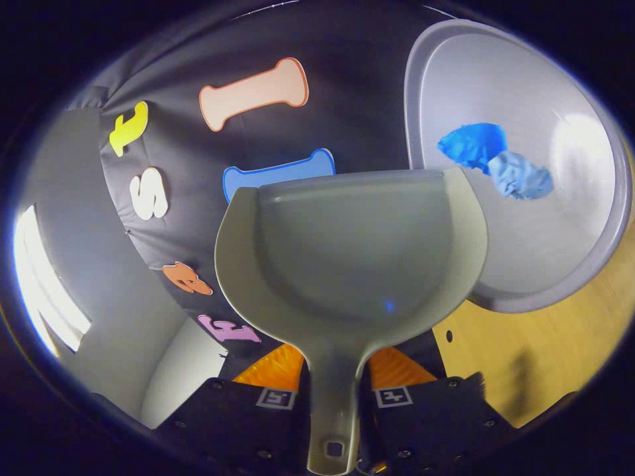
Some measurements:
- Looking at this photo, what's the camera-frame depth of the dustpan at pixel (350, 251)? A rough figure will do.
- Approximately 16 cm
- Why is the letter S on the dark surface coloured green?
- The letter S is not green; it is white or cream-coloured.
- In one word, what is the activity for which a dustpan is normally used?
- Cleaning
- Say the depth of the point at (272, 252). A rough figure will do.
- Approximately 17 cm
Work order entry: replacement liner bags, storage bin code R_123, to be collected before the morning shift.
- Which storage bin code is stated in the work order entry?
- The stated storage bin code is R_123.
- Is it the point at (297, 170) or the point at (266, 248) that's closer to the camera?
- The point at (266, 248)
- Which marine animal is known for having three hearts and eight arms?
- The octopus
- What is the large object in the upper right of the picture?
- It is a pale grey basin or bowl.
